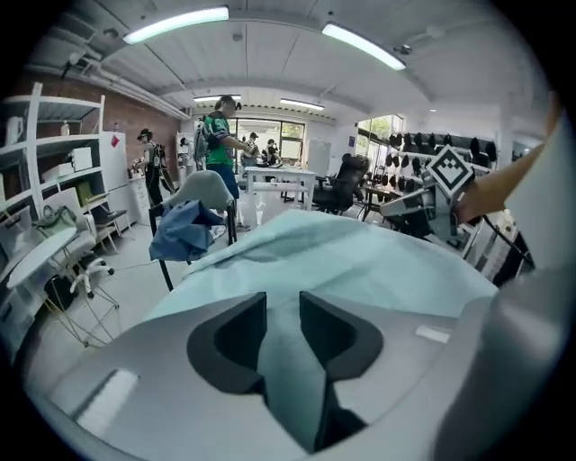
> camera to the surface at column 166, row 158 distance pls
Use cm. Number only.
295.8
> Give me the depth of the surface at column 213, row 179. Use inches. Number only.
32.8
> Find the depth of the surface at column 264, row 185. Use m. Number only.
1.693
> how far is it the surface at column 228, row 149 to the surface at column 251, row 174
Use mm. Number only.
436
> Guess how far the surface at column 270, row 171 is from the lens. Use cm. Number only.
129.2
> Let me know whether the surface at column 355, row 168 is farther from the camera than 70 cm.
Yes.
